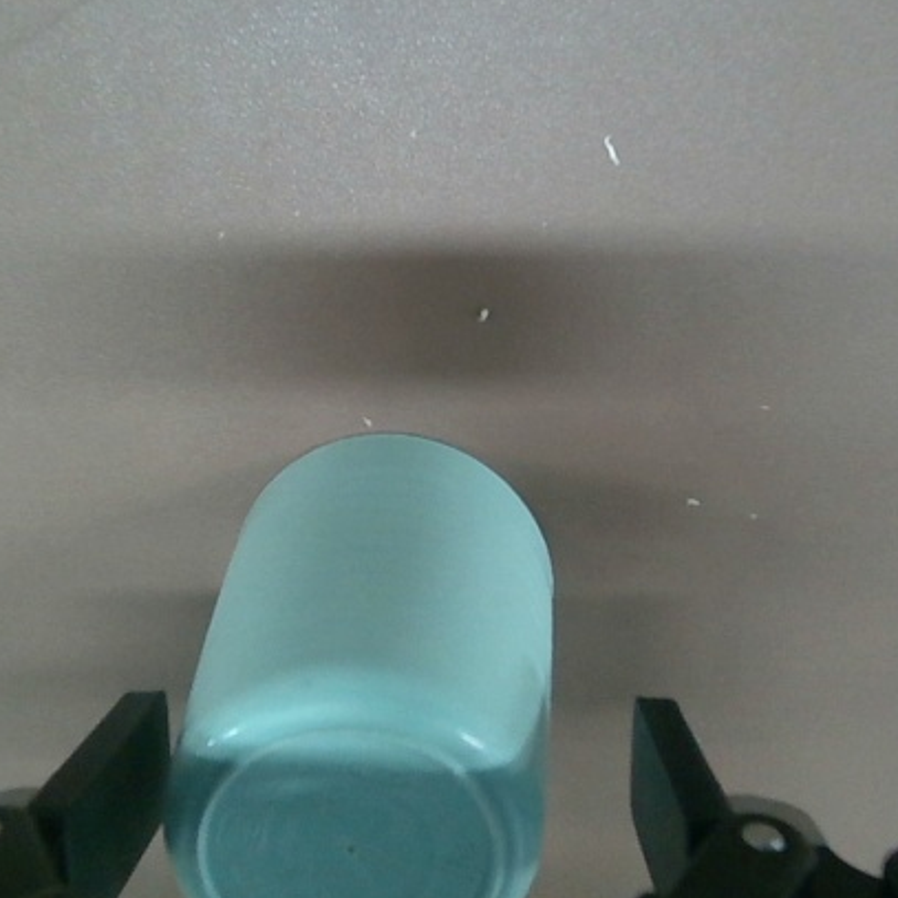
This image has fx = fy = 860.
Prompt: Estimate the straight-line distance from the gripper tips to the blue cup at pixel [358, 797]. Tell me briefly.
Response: The blue cup at pixel [358, 797] sits 5.0 centimeters from the gripper's fingertips.

